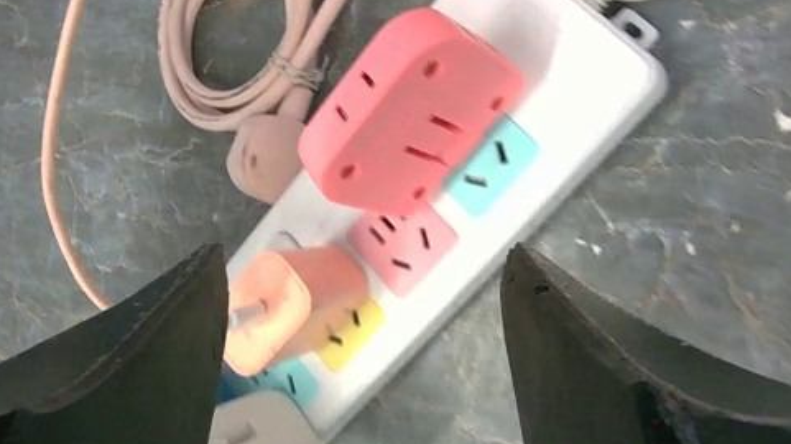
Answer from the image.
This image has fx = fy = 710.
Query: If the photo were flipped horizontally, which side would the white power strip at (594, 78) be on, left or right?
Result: left
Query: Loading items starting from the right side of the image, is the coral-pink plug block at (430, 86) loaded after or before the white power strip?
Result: after
